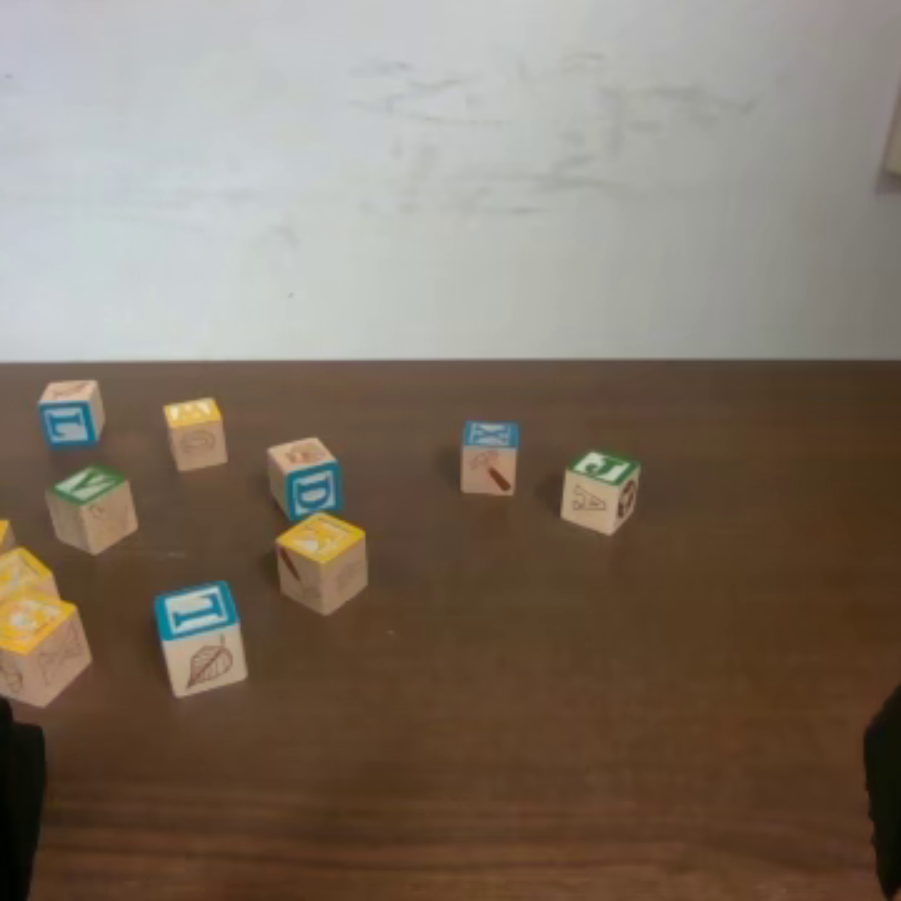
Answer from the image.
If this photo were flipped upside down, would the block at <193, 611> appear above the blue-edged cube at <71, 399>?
yes

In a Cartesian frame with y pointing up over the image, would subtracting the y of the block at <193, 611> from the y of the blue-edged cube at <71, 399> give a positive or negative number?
positive

